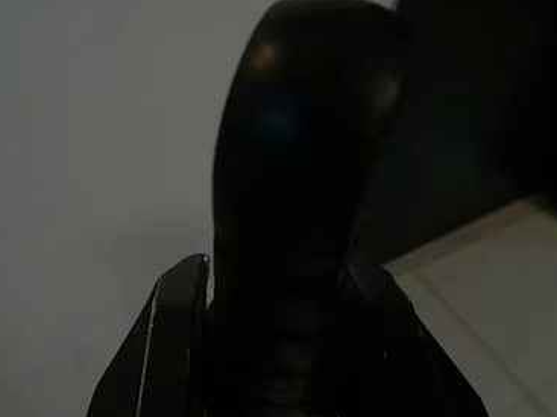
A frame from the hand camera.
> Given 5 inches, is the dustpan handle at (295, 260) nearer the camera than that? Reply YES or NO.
YES
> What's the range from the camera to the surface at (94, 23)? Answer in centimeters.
27.9 centimeters
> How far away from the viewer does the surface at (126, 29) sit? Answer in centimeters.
29.1 centimeters
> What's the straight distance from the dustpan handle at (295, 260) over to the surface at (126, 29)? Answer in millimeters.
253 millimeters
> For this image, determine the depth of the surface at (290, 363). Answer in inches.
3.1 inches
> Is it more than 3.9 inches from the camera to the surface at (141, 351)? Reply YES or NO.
NO
